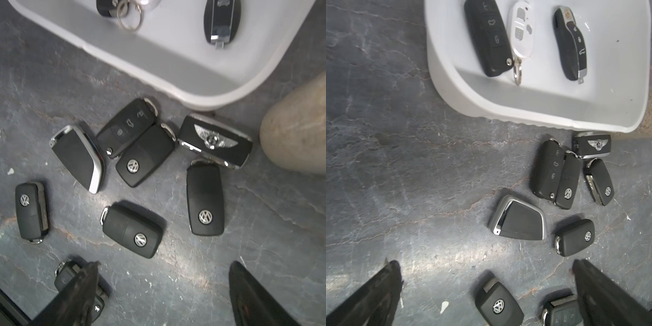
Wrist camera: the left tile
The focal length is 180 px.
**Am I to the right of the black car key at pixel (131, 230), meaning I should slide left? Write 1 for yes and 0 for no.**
1

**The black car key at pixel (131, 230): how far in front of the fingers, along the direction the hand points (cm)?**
Roughly 7.5 cm

